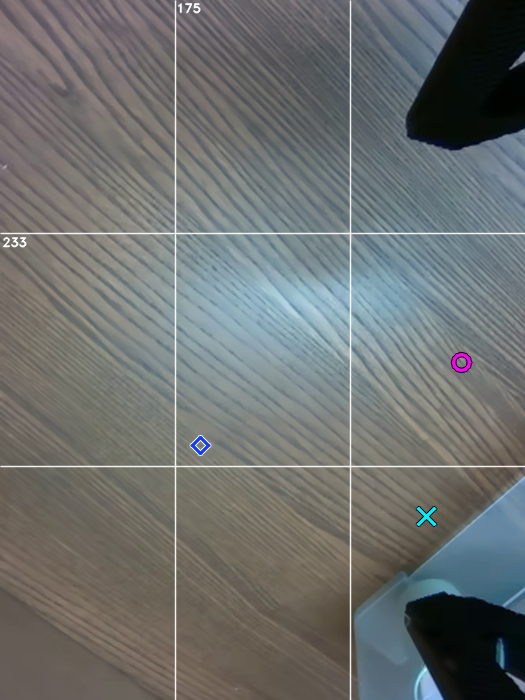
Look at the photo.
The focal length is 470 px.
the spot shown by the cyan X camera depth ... 40.0 cm
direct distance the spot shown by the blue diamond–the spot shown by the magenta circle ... 21.8 cm
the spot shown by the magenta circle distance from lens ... 36.6 cm
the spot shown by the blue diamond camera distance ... 38.7 cm
